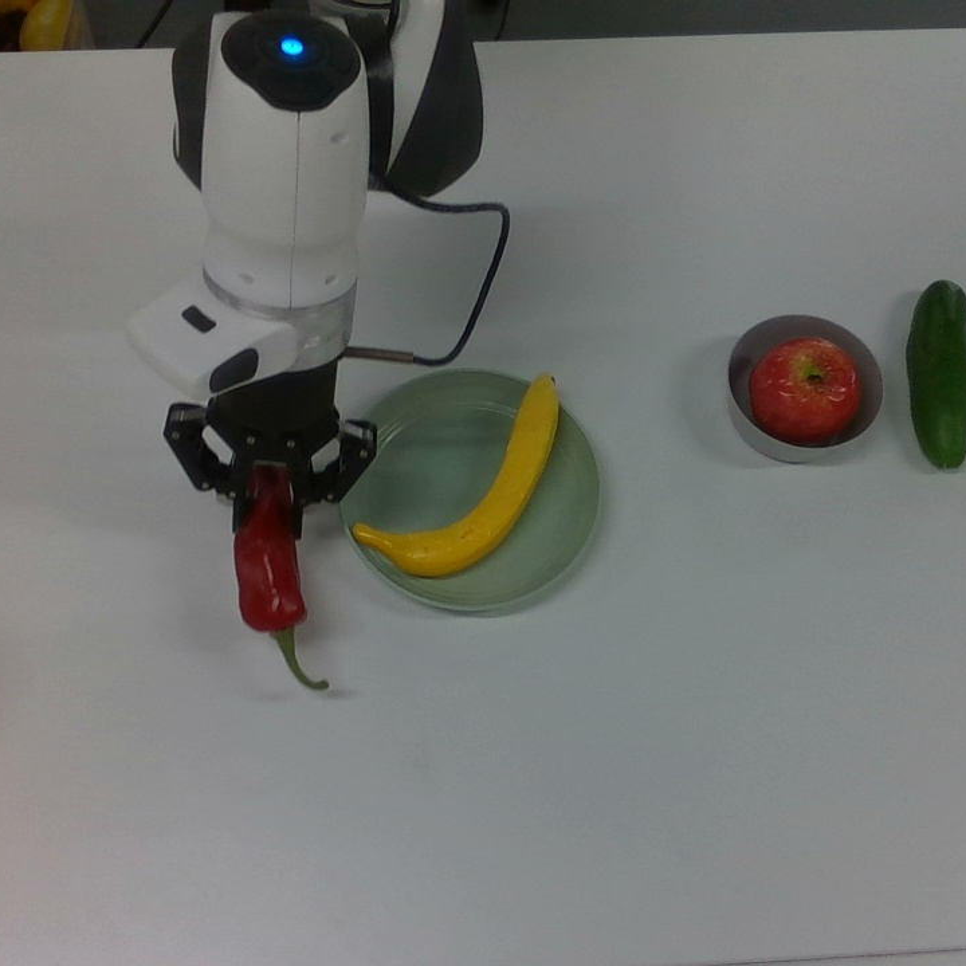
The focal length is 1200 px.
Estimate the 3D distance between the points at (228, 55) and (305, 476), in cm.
28.7
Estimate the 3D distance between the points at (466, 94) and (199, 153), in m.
0.155
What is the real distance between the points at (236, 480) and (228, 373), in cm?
15.3
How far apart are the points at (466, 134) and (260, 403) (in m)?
0.198
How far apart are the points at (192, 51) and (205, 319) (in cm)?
14.8
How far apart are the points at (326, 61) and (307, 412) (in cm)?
21.6
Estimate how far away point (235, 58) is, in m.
0.580
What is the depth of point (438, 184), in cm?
71.9
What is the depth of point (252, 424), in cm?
72.4
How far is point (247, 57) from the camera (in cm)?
57.9
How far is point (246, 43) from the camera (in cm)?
58.4
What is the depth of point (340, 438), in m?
0.776
